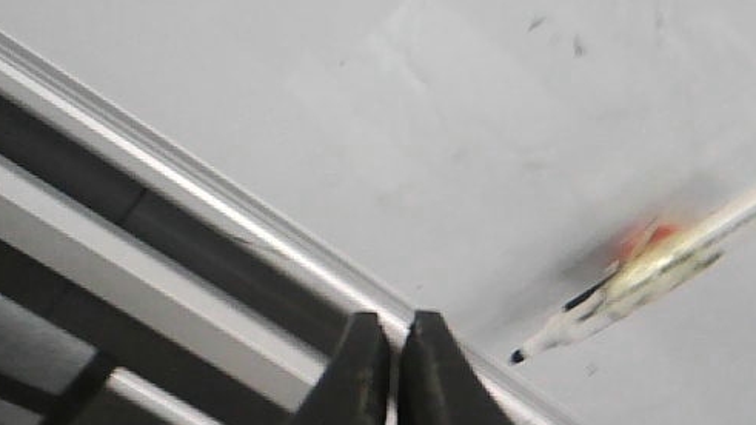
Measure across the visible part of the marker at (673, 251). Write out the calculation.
Actual size ≈ 2.5 cm
Edges: (655, 222), (689, 277)
Size in the image = √((689 - 655)² + (277 - 222)²) = 65 px
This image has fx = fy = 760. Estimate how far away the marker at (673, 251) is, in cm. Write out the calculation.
Depth = focal length · actual size / size in the image = 760 · 2.5 / 65 = 29.2 cm
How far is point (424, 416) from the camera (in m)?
0.083
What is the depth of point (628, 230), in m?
0.299
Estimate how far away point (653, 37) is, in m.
0.263
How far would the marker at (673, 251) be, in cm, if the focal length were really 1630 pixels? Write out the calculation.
Depth = focal length · actual size / size in the image = 1630 · 2.5 / 65 = 62.7 cm
